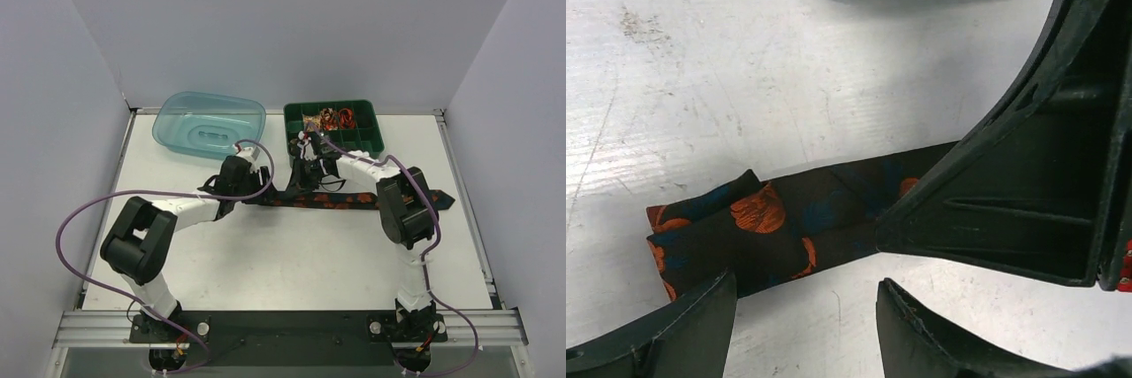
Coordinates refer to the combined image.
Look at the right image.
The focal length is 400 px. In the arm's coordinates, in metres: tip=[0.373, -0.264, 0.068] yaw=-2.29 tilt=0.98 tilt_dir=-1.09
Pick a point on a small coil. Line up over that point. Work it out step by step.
Small coil: at (724, 239)
Where the gripper would land: (764, 274)
Error right in the picture: about -0.019 m
Error up in the picture: about 0.016 m
Picture right, in the arm's axes = (cos(yaw), sin(yaw)) = (cos(-2.29), sin(-2.29)) = (-0.659, -0.752)
Picture up, in the arm's axes = (-sin(yaw), cos(yaw)) = (0.752, -0.659)
Move = error right * picture right + error up * picture up = -0.019 * (-0.659, -0.752) + 0.016 * (0.752, -0.659) = (0.025, 0.004) m
Goal = tip + move = (0.373, -0.264) + (0.025, 0.004) = (0.398, -0.260) m
Length of the move = sqrt(0.025^2 + 0.004^2) = 0.025 m
Lined up already (within 0.02 m)? 0.025 >= 0.02, so no
